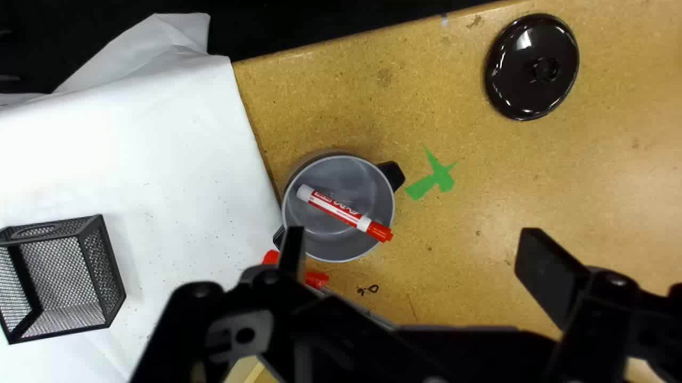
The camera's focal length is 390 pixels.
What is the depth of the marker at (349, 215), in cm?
44.5
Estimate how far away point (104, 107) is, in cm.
40.4
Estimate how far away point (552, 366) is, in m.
0.074
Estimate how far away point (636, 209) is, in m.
0.577
